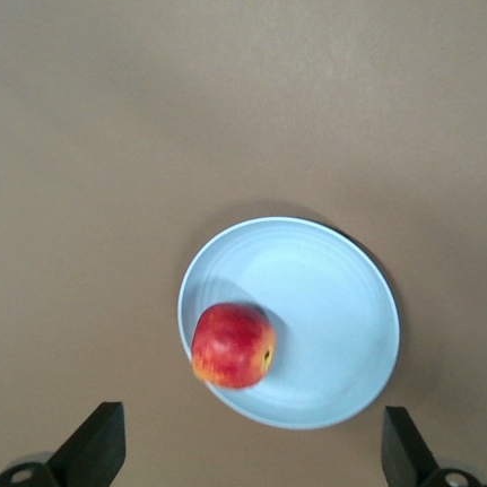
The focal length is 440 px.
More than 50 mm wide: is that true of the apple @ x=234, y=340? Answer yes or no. Yes
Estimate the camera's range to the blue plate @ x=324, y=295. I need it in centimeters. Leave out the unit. 38.5
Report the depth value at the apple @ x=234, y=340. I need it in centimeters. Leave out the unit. 35.1
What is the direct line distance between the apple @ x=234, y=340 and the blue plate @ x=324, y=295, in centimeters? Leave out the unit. 8.9
